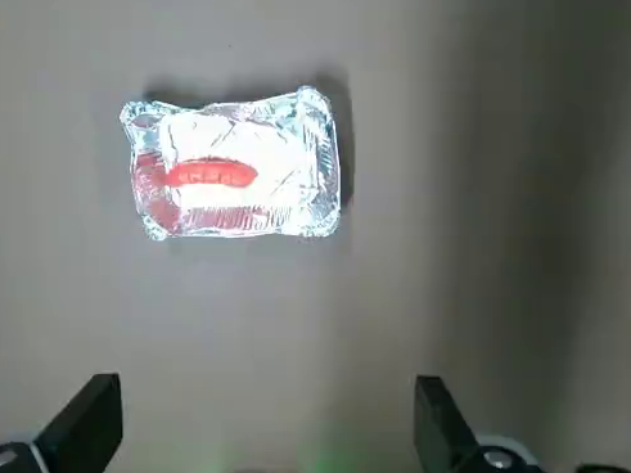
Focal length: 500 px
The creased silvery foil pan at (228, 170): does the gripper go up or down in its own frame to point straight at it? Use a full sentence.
To aim directly at the creased silvery foil pan at (228, 170), the end effector must shift, in its own frame, up.
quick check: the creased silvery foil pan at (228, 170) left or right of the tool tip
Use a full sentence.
The lateral correction needed for the creased silvery foil pan at (228, 170) is to the left.
